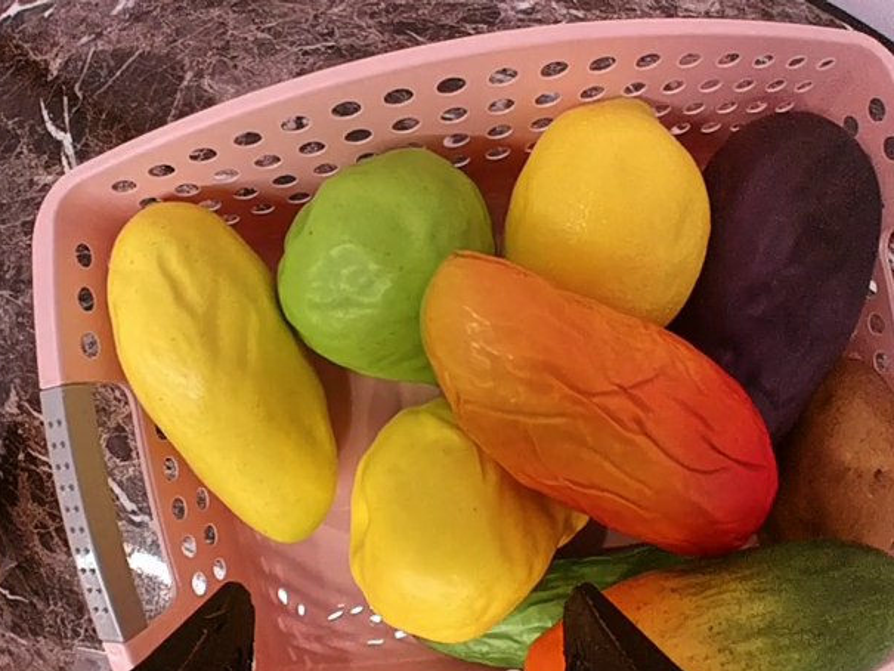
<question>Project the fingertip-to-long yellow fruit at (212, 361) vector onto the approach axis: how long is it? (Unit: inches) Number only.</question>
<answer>2.2</answer>
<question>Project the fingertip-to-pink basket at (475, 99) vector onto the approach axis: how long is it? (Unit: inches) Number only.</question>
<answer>3.5</answer>
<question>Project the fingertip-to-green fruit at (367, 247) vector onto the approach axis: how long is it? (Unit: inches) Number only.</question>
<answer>2.5</answer>
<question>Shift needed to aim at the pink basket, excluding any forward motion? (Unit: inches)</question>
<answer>0.7 to the right and 3.8 up</answer>
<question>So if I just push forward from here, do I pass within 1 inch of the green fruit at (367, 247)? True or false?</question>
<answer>False.</answer>
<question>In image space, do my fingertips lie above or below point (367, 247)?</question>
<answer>Below.</answer>
